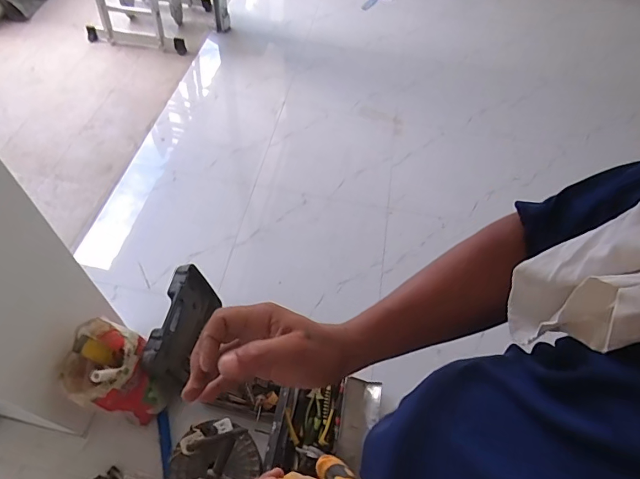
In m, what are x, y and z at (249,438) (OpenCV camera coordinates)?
(-0.196, 0.547, 1.181)

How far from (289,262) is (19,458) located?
3.388ft

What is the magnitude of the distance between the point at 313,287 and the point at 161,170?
0.871 m

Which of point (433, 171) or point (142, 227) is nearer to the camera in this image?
point (142, 227)

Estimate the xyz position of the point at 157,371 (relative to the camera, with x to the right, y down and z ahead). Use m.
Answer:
(-0.439, 0.355, 1.136)

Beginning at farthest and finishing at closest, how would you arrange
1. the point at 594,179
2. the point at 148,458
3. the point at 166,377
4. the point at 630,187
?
the point at 148,458
the point at 166,377
the point at 594,179
the point at 630,187

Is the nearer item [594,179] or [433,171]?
[594,179]

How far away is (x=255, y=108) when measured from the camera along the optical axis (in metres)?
2.224

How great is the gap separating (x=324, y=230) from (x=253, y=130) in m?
0.823

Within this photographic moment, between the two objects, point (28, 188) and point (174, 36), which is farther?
point (174, 36)

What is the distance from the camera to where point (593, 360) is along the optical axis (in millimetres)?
256

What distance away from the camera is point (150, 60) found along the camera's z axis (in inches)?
93.89

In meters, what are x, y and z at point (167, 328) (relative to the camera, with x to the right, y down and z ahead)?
(-0.426, 0.247, 1.170)

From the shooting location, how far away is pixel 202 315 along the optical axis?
4.638 feet

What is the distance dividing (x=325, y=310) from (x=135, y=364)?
0.723 meters

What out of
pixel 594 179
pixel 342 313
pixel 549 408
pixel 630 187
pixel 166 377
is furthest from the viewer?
pixel 342 313

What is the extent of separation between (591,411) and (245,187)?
1683mm

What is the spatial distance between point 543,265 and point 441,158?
5.663 ft

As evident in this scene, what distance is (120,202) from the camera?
184.1 centimetres

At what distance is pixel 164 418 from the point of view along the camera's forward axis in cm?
125.4

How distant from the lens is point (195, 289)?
140.6cm

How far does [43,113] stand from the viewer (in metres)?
1.983

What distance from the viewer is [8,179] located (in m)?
0.801
